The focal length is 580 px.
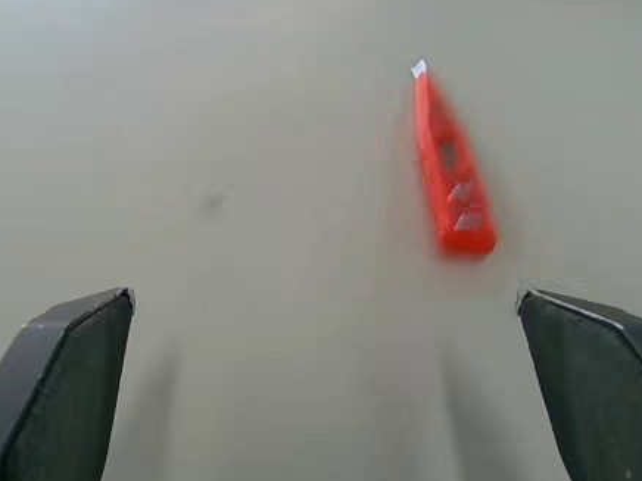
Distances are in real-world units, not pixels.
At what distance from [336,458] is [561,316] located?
64 millimetres

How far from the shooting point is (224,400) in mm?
137

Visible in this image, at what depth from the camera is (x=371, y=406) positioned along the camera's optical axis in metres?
0.141

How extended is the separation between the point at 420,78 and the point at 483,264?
8.5 centimetres

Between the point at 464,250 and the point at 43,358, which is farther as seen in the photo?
the point at 464,250

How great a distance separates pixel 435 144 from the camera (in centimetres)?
19.5

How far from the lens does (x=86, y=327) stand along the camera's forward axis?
7.7 centimetres

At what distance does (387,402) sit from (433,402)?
1.1cm

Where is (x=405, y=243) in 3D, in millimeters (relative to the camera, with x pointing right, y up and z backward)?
(25, -1, -179)

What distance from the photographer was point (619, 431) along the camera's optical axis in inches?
2.98

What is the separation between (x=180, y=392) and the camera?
0.451 ft

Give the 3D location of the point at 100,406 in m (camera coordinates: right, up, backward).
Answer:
(-0.033, -0.025, -0.083)

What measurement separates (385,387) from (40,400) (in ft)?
0.321

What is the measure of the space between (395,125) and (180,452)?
0.451 ft

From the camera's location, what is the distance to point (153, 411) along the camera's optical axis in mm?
133

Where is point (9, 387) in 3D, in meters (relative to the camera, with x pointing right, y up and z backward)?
(-0.035, -0.017, -0.062)

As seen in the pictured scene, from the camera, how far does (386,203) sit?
189 millimetres

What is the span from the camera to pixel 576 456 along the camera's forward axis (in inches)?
3.39

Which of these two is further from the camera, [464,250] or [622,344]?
[464,250]
